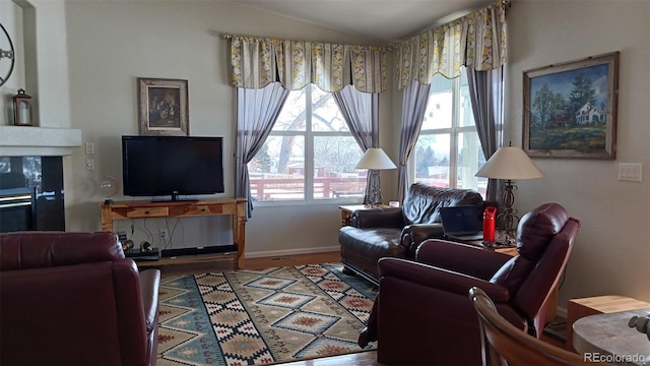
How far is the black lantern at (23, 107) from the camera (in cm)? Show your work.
Edge pixels: (21, 88), (22, 126)
True size ≈ 34.3 cm
Size in the image = sqrt((22 - 21)^2 + (126 - 88)^2) = 38 px
Focal length ≈ 460 px
Distance from the camera = focal length * true size / size in the image = 460 * 34.3 / 38 = 415.2 cm
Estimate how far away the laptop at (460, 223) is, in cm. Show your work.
Edge pixels: (441, 222), (482, 222)
True size ≈ 32.5 cm
Size in the image = 482 - 441 = 41 px
Distance from the camera = focal length * true size / size in the image = 460 * 32.5 / 41 = 364.6 cm
